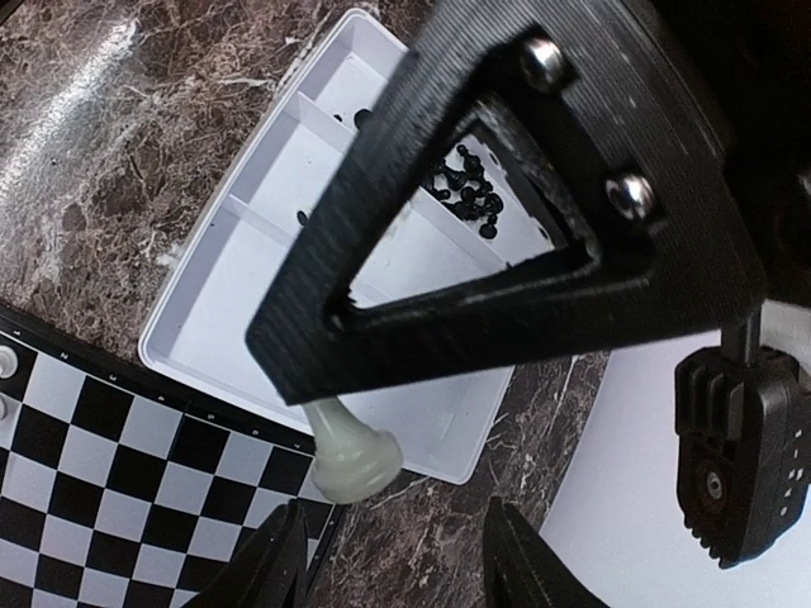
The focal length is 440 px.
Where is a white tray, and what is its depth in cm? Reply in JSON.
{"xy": [193, 338], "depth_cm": 24.7}
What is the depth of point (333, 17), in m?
0.287
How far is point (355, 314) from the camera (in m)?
0.070
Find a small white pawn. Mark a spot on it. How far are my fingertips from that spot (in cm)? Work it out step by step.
Where the fingertips would meet: pixel (395, 525), depth ≈ 9.4 cm
Small white pawn: pixel (359, 459), depth ≈ 7.7 cm
Forward = object depth - fingertip depth = 7.7 - 9.4 = -1.7 cm
Right of the fingertips ≈ -0.7 cm
Down from the fingertips ≈ -2.3 cm
Straight-line distance = √(forward² + right² + down²) = √((-1.7)² + (-0.7)² + (-2.3)²) = 2.9 cm
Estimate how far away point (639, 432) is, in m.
0.489
